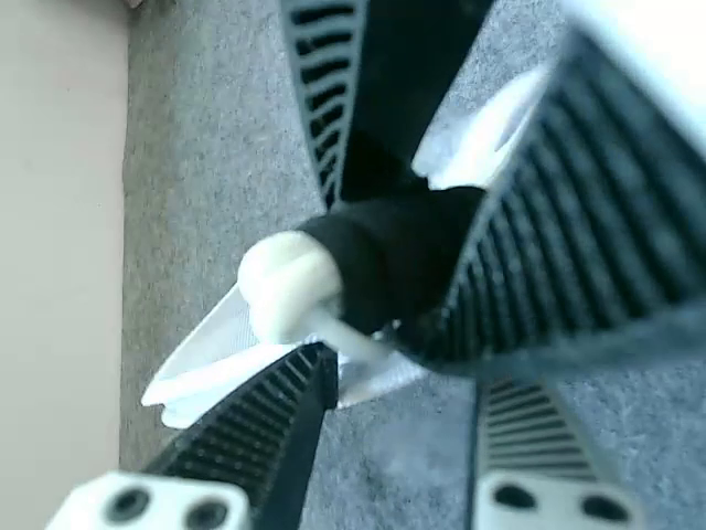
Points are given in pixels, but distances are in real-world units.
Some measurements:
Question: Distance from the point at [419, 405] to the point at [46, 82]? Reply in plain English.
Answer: From the point at [46, 82] to the point at [419, 405] it is 47.4 cm.

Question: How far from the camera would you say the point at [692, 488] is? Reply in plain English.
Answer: The camera is separated from the point at [692, 488] by 17.1 cm.

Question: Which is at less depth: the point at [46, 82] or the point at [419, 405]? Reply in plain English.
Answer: Of the point at [46, 82] and the point at [419, 405], the one in front from the camera's view is the point at [419, 405].

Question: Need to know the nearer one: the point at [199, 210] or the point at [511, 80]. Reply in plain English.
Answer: Depth-wise, of the point at [199, 210] and the point at [511, 80], the nearer is the point at [511, 80].

